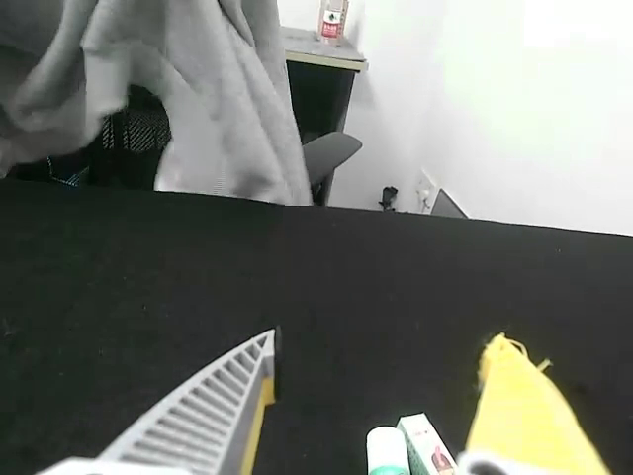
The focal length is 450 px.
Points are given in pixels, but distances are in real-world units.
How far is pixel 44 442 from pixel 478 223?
424 millimetres

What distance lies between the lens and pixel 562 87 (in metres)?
0.90

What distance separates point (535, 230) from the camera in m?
0.49

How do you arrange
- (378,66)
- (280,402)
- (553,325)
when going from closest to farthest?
(280,402), (553,325), (378,66)

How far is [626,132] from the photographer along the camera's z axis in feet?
2.51

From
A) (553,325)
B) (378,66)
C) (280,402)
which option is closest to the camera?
(280,402)

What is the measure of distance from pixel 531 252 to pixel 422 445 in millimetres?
298

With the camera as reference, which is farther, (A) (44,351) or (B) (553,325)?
(B) (553,325)

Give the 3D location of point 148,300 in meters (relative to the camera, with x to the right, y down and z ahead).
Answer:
(-0.106, 0.046, 0.306)

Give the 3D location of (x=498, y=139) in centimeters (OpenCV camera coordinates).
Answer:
(46.1, -22.1, 108.0)

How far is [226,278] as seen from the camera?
337 millimetres

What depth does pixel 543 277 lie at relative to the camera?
414 millimetres

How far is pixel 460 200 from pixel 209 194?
938 millimetres

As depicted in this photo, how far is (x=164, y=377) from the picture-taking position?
0.26 metres

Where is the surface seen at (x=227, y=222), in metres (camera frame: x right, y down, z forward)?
(-0.070, -0.009, 0.402)

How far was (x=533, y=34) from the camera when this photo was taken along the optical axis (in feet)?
3.20

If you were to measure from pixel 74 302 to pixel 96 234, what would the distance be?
3.09 inches

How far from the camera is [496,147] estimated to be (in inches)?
42.79

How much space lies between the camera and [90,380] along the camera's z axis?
0.25 meters

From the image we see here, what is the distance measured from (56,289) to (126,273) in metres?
0.04

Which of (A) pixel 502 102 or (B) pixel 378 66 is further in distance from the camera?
(B) pixel 378 66

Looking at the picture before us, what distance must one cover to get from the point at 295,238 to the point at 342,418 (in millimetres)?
176

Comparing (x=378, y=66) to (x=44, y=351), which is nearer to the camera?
(x=44, y=351)
